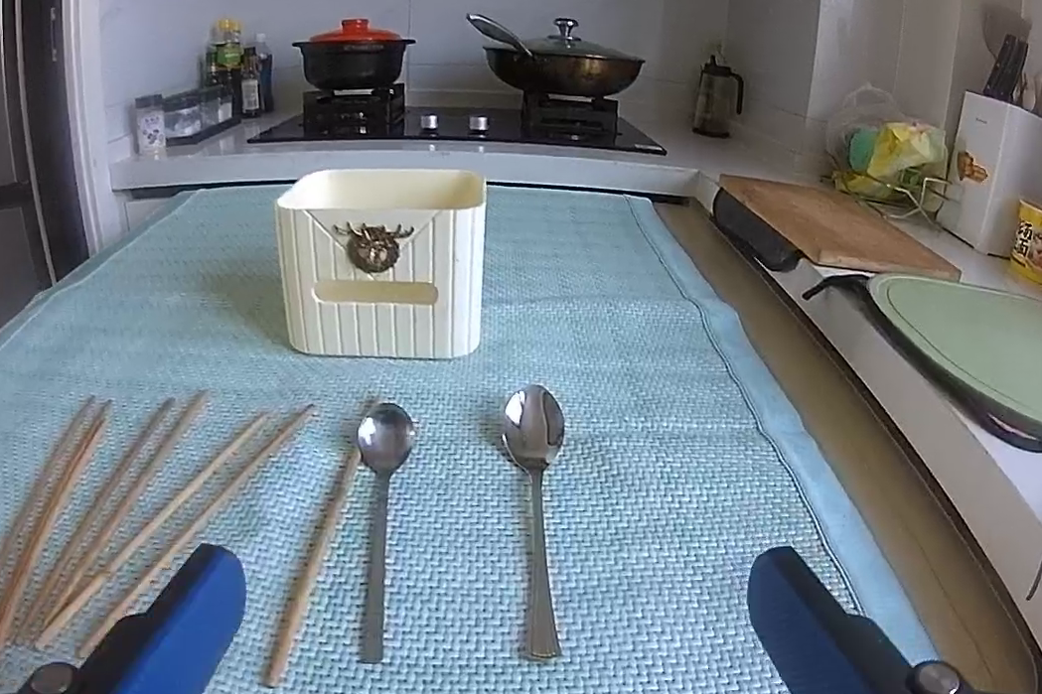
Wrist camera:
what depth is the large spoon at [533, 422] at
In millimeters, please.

That's 391 millimeters.

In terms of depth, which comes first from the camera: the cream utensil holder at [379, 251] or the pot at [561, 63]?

The nearer one is the cream utensil holder.

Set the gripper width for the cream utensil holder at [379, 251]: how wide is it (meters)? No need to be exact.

The cream utensil holder at [379, 251]: about 0.16 meters.

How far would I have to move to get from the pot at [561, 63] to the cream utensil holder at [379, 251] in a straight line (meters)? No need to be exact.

It comes to 0.75 meters.

